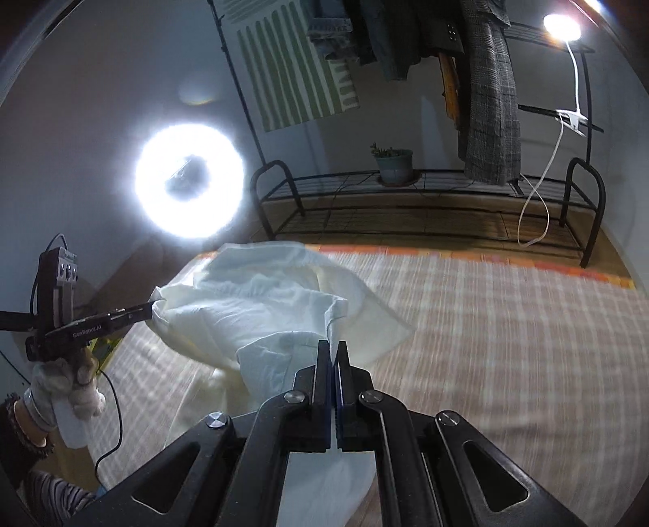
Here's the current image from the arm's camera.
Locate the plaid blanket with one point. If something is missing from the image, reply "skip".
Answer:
[506, 332]
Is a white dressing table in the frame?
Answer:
No
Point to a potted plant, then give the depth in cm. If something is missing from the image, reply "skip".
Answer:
[392, 163], 81.1 cm
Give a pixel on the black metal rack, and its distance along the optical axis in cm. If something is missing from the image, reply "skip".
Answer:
[426, 190], 79.4 cm
